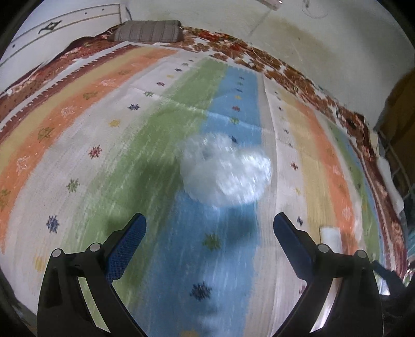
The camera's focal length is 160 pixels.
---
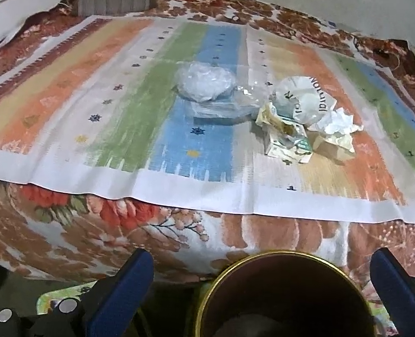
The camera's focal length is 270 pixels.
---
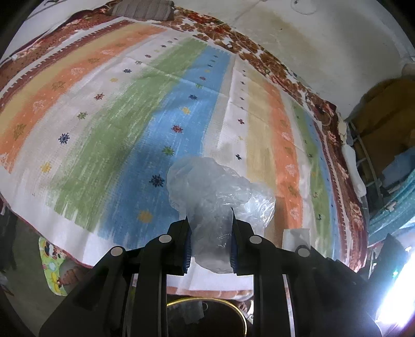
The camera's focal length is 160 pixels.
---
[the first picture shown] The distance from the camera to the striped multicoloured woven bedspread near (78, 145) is 18 cm.
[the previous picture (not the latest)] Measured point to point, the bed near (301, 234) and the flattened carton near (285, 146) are 13 cm apart.
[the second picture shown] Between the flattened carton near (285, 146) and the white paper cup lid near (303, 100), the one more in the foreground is the flattened carton.
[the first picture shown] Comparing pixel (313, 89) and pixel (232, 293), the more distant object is pixel (313, 89).
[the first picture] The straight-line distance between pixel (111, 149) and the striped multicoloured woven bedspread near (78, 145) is 6 cm.
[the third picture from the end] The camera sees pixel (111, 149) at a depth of 19 cm.
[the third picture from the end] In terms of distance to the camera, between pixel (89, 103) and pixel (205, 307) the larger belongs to pixel (89, 103).
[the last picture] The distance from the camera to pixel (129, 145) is 24 cm.
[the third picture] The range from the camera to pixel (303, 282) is 5 cm.
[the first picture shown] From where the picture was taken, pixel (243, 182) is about 15 cm away.
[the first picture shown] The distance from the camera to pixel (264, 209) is 21 cm.
